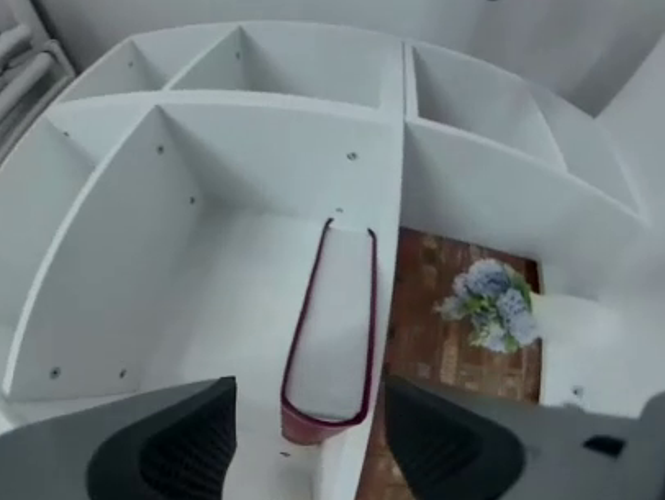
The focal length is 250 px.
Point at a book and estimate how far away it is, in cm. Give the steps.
Location: (331, 331)
Opposite edges: (297, 328), (375, 345)
Size in pixels = √((375 - 297)² + (345 - 328)²) = 80 px
Actual size ≈ 4.8 cm
Depth = focal length · actual size / size in pixels = 250 · 4.8 / 80 = 15.0 cm
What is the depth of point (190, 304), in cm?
41.3
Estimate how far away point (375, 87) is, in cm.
46.1
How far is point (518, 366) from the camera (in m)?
0.43
